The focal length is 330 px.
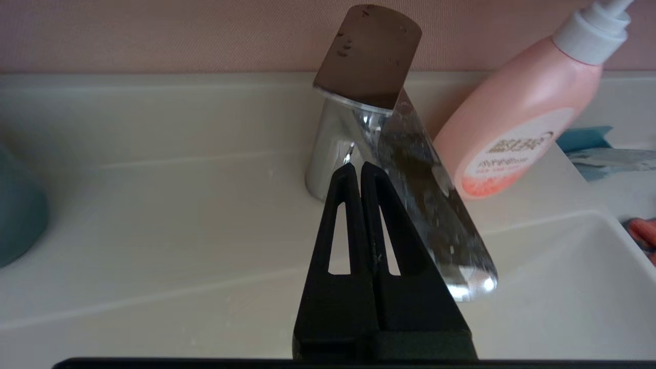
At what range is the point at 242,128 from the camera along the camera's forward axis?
284mm

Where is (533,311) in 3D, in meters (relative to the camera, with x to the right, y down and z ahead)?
(0.229, 0.136, 0.365)

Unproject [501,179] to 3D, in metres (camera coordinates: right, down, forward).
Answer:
(0.159, -0.009, 0.301)

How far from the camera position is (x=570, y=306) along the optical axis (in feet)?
1.170

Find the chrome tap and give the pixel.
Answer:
(389, 168)

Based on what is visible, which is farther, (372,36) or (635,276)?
(635,276)

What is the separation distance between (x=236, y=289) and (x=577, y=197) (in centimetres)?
35.2

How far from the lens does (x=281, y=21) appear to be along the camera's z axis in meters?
0.235

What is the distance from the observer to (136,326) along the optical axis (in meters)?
0.245

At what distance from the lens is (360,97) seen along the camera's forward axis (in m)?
0.136

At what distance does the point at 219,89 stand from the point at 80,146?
4.63 inches

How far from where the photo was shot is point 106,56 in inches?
8.77

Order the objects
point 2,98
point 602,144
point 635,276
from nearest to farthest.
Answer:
point 2,98
point 635,276
point 602,144

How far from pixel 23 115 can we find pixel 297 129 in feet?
0.644

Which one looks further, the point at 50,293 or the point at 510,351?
the point at 510,351

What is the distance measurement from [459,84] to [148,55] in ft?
0.846

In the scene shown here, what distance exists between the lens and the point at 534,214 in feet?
1.053

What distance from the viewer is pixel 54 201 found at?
0.832ft
